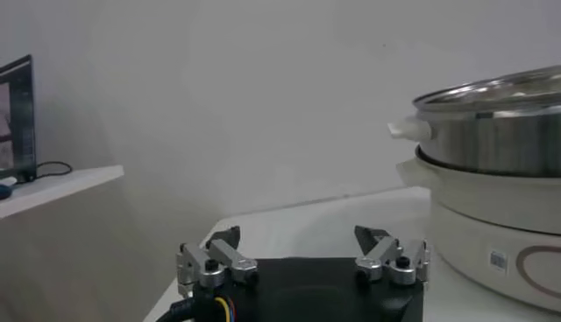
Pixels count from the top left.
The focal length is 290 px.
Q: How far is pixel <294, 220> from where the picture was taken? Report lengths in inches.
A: 25.2
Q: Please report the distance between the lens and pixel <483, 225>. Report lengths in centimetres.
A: 29.5
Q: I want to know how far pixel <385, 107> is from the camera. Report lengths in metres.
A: 0.636
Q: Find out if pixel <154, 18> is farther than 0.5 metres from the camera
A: Yes.
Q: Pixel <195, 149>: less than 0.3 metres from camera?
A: No.
